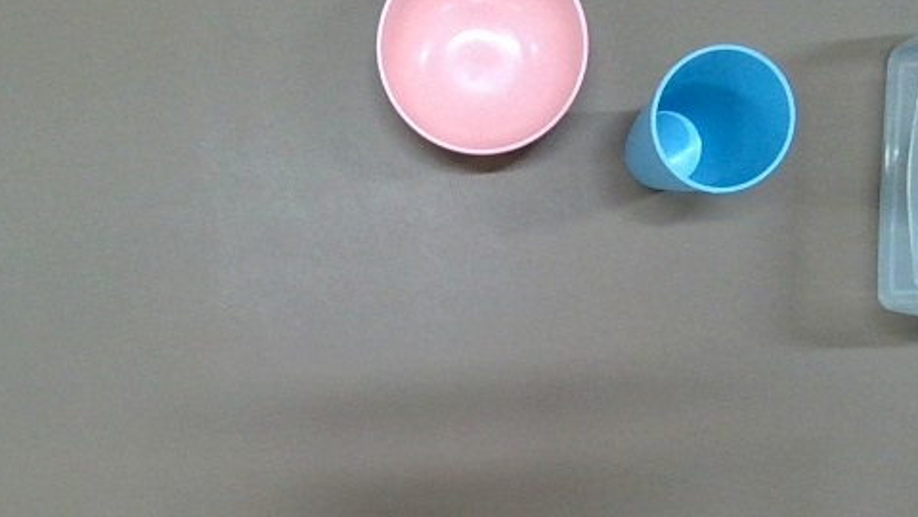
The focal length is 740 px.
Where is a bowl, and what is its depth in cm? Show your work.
Location: (482, 27)
Edges: (377, 45), (588, 45)
Apparent size = 588 − 377 = 211 px
Actual size ≈ 13.6 cm
Depth = focal length × actual size ÷ apparent size = 740 × 13.6 ÷ 211 = 47.7 cm
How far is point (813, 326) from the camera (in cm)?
54.3
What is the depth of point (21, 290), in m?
0.547
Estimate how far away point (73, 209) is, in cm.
54.1
